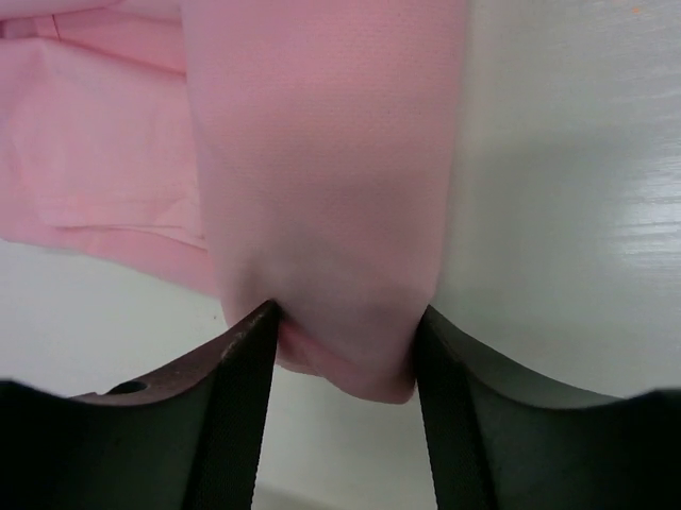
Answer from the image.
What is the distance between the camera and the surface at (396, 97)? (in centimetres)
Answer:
10.4 cm.
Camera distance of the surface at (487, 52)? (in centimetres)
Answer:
11.3 cm.
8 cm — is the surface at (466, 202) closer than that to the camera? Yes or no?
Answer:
No.
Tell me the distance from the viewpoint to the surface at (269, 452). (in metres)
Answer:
0.222 m.
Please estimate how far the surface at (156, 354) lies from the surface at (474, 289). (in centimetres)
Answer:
19.3 cm.
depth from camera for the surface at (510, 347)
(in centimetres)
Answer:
13.8 cm.
